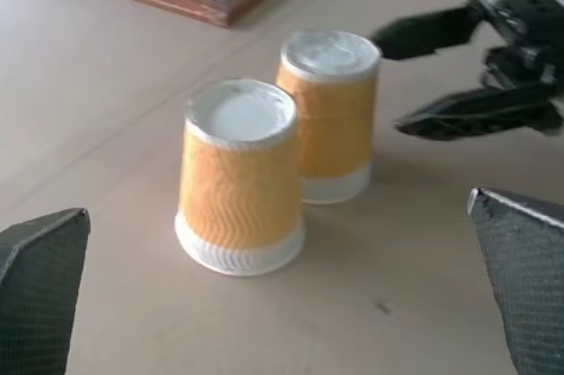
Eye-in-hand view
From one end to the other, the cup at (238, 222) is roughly 104 millimeters.
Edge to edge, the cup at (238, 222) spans 61 millimeters.
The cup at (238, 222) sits 285 millimeters from the camera.
